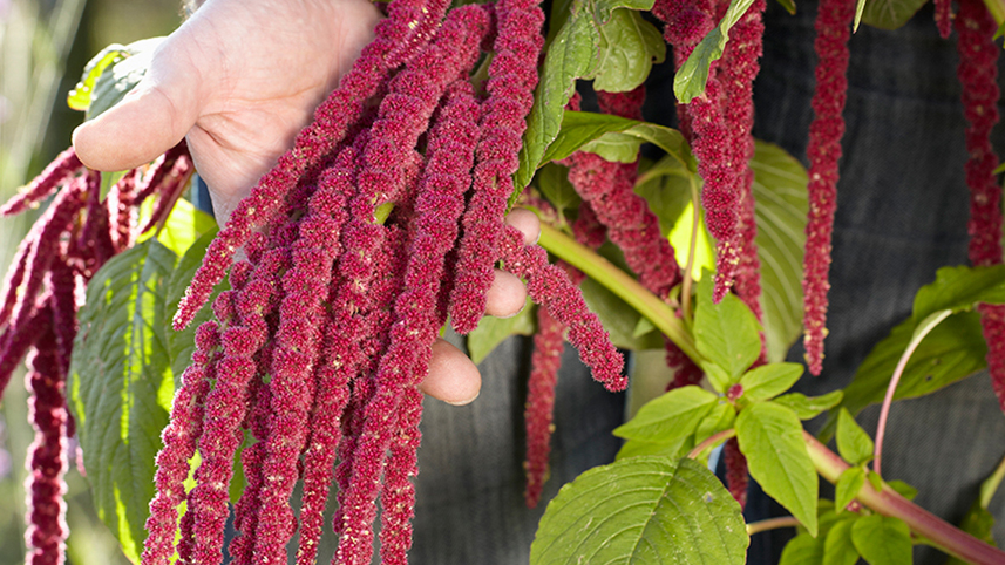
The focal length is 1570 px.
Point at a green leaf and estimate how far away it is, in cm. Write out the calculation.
Location: (123, 387)
Endpoints: (128, 249), (128, 558)
Apparent size = 558 − 249 = 309 px
Actual size ≈ 12.0 cm
Depth = focal length × actual size ÷ apparent size = 1570 × 12.0 ÷ 309 = 61.0 cm
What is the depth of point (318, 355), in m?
0.506
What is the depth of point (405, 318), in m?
0.504
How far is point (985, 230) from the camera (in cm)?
64.1
